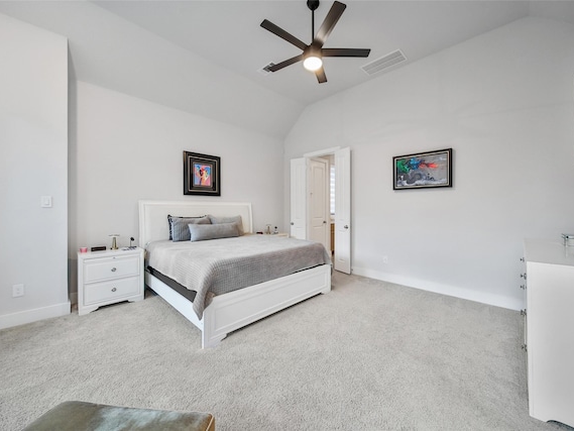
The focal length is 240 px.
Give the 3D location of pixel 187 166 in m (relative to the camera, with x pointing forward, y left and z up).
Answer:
(4.06, 1.65, 0.82)

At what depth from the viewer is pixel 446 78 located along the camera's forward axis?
3.14 meters

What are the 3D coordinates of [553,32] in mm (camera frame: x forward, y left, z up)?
(2405, -2825, 1932)

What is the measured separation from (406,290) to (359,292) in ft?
2.29

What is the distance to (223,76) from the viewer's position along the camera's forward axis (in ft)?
12.5

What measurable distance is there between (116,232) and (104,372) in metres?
2.16

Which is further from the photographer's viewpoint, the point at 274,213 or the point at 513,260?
the point at 274,213

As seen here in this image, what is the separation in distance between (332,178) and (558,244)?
15.7 feet

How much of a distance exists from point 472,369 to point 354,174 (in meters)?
3.10

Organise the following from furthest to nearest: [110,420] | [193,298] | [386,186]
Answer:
[386,186]
[193,298]
[110,420]

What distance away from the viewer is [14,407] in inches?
58.9

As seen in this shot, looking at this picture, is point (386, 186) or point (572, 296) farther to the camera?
point (386, 186)

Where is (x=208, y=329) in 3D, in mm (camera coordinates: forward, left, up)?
(2076, 665, -976)

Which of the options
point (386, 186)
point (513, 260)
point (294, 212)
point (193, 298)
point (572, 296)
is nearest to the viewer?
point (572, 296)

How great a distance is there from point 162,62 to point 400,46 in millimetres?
3199

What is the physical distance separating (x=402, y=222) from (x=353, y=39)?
8.46ft

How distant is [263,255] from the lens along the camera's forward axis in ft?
8.44

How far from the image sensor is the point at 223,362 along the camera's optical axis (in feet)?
6.16

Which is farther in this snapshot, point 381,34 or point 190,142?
point 190,142

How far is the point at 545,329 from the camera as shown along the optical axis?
128 centimetres

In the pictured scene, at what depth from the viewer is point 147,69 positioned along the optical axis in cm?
333

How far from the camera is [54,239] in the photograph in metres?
2.70

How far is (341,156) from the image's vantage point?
424 centimetres
